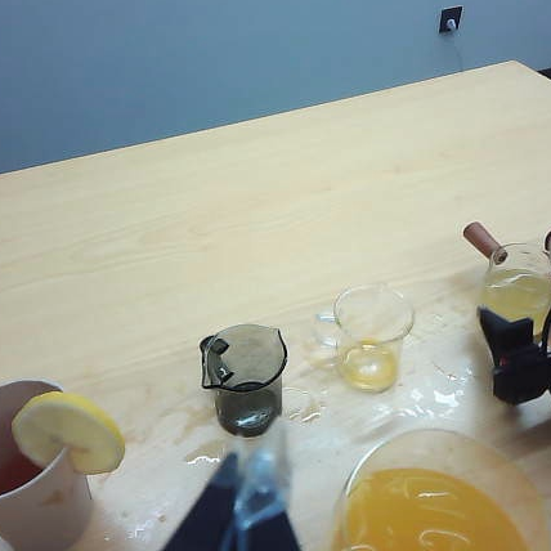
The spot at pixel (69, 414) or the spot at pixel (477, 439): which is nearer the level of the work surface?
It's the spot at pixel (477, 439).
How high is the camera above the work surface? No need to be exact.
The camera is at 38 centimetres.
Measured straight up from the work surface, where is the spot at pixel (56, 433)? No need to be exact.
It's 10 centimetres up.
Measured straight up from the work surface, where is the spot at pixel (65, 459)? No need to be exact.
Its height is 9 centimetres.
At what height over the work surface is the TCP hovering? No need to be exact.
I'd estimate 29 centimetres.
